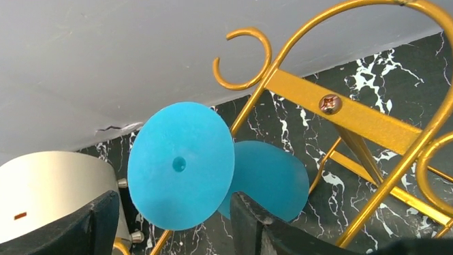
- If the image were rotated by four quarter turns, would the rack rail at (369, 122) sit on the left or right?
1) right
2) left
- 1) right
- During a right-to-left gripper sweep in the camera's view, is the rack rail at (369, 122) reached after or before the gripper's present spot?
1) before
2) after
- 1) before
